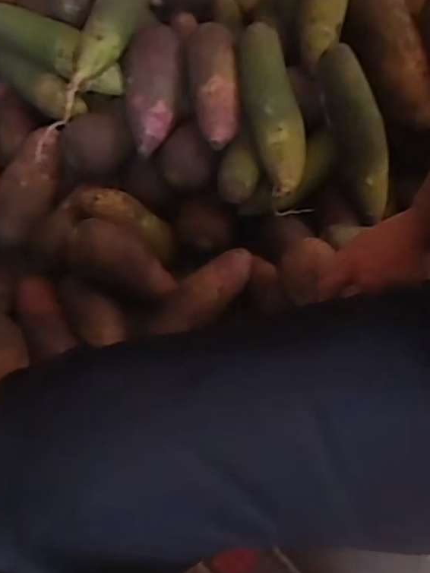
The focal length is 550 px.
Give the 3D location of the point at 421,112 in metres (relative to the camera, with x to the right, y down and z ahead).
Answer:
(0.261, -0.216, 0.718)

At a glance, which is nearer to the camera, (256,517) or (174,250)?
(256,517)

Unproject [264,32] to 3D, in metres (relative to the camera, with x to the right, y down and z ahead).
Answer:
(0.061, -0.303, 0.711)

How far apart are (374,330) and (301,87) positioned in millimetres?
466

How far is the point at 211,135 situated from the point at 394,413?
1.572ft

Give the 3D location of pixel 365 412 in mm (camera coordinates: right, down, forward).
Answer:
(87, 73, 311)

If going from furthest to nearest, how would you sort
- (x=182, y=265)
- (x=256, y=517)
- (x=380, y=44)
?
1. (x=182, y=265)
2. (x=380, y=44)
3. (x=256, y=517)

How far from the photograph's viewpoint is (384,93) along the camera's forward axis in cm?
70.6

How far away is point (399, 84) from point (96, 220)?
1.329 feet

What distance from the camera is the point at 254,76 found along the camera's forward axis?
0.688 m

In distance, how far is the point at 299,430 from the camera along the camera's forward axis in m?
0.298

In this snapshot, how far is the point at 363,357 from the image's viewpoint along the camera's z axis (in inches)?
13.26

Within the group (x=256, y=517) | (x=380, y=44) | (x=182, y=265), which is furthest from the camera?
(x=182, y=265)

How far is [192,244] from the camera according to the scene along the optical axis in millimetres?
740

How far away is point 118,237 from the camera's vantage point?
27.59 inches

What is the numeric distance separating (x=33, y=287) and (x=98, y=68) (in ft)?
0.936

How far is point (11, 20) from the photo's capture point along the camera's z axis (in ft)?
2.565

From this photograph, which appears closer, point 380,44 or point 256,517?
point 256,517

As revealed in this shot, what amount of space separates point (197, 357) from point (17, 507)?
4.69 inches

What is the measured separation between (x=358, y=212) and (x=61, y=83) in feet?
1.393

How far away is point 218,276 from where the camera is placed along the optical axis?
69.3 centimetres

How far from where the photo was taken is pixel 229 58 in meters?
0.707
